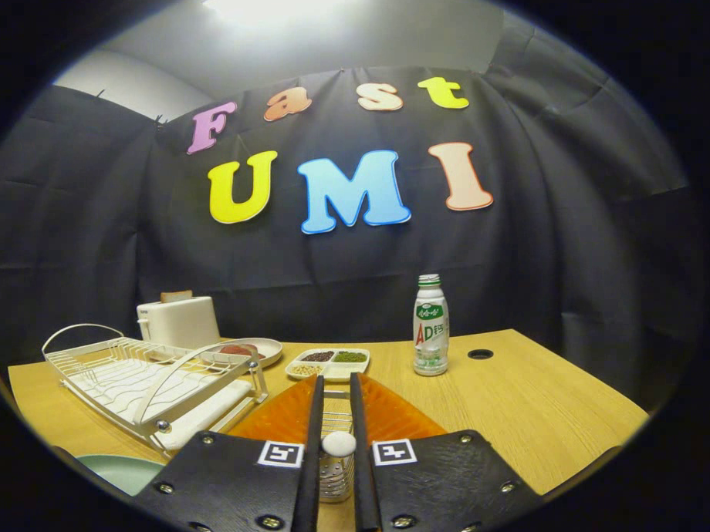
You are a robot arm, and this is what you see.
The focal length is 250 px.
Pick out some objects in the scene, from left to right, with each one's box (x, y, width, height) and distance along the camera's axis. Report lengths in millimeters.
- white toaster: [137, 296, 84, 53], 538 mm
- colorful foam letter: [187, 102, 50, 52], 826 mm
- colorful foam letter: [208, 150, 69, 74], 805 mm
- white divided plate: [221, 338, 61, 31], 559 mm
- colorful foam letter: [264, 87, 48, 35], 765 mm
- white divided plate: [285, 348, 85, 34], 404 mm
- colorful foam letter: [298, 150, 113, 84], 717 mm
- colorful foam letter: [356, 83, 47, 28], 713 mm
- white and green bottle: [413, 274, 36, 101], 366 mm
- colorful foam letter: [428, 142, 66, 68], 665 mm

